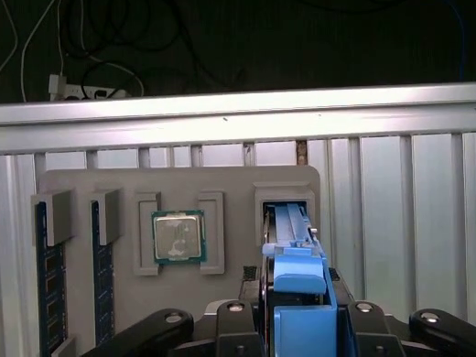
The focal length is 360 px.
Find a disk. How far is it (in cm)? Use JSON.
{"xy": [288, 225], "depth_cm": 18.9}
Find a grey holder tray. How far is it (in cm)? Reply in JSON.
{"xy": [223, 183], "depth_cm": 26.7}
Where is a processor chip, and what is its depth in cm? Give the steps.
Position in the image: (178, 237)
Endpoints: (152, 238), (204, 235)
Span in the image = sqrt((204 - 152)^2 + (238 - 235)^2) = 52 px
Actual span: about 3.7 cm
Depth = focal length * actual span / span in the image = 360 * 3.7 / 52 = 25.6 cm
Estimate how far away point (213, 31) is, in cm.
109.0
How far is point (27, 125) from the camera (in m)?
0.273
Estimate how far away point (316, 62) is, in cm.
109.6
